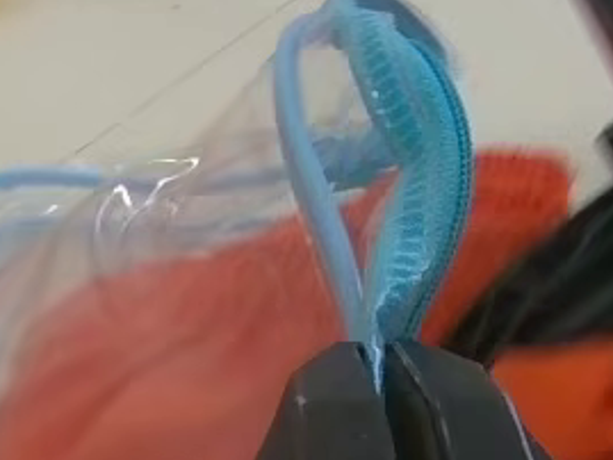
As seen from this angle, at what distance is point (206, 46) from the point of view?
434 millimetres

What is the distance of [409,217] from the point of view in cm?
11.0

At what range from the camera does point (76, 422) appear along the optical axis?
0.648 ft

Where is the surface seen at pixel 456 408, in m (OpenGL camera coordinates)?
(0.012, -0.015, -0.073)

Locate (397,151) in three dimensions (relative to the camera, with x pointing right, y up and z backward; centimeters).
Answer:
(1.2, 1.0, -12.2)

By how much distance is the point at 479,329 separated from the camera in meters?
0.14

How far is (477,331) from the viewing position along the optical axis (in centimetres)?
13.6

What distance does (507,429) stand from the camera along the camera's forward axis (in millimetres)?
72

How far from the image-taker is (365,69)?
0.13m

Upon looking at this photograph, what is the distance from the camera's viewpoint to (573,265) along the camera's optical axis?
140mm

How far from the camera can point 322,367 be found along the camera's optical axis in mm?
83
